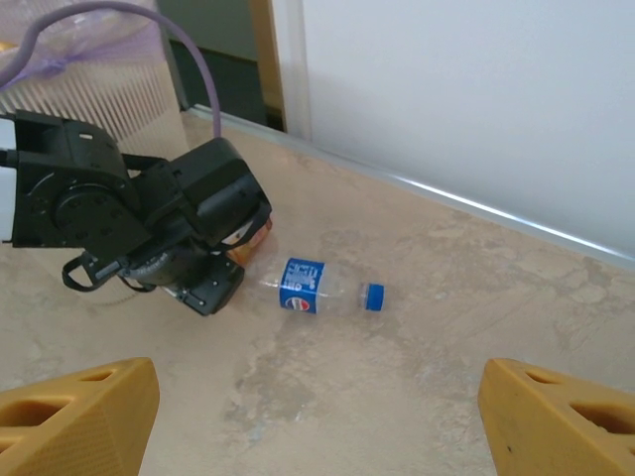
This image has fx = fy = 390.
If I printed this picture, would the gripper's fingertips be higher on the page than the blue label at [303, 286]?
No.

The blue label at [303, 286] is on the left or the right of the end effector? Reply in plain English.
In the photo, the blue label at [303, 286] is found to the left of the gripper.

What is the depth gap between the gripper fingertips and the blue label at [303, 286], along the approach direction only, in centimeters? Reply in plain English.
The axial distance from the jaws to the blue label at [303, 286] is 28.9 centimeters.

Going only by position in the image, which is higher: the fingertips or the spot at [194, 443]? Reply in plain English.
The fingertips are higher in the image.

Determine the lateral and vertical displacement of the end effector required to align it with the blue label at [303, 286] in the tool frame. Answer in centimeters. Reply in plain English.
Aligning the claw with the blue label at [303, 286] in gripper coordinates takes 1.8 centimeters to the left and 17.0 centimeters down.

